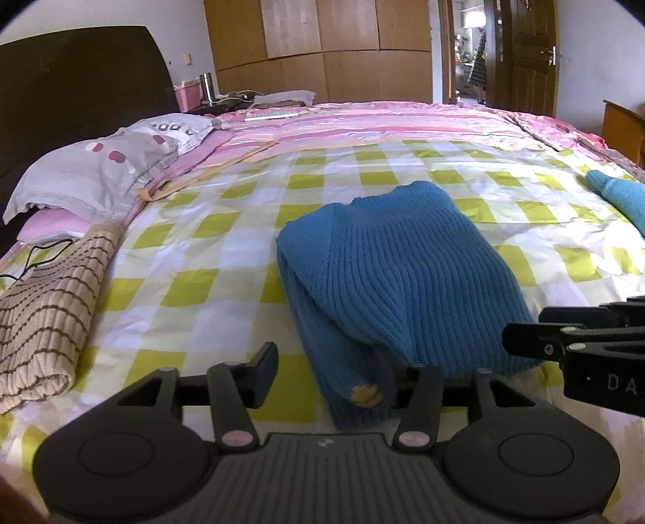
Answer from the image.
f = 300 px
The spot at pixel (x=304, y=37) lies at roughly 1706 mm from the camera.
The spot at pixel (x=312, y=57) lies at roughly 1819 mm from the camera.
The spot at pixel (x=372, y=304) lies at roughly 189 mm from the camera.
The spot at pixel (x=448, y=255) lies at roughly 222 mm from the camera.
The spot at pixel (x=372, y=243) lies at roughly 230 mm from the camera.
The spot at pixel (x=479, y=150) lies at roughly 541 mm from the camera.
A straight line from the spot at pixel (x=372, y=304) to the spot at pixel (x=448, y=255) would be 81 mm long.
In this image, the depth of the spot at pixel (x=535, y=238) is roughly 298 mm.
